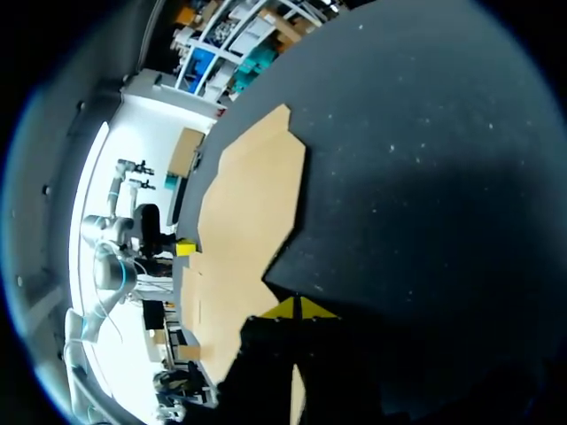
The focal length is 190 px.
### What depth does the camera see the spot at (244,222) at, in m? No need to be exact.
Approx. 0.18 meters

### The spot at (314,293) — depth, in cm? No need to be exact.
Approx. 10 centimeters

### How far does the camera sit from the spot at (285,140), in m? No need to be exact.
Approx. 0.16 meters

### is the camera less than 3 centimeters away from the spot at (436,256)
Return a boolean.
False

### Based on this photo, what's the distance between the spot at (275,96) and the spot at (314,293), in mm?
Approx. 248 millimeters

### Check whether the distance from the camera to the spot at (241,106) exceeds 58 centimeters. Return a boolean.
False

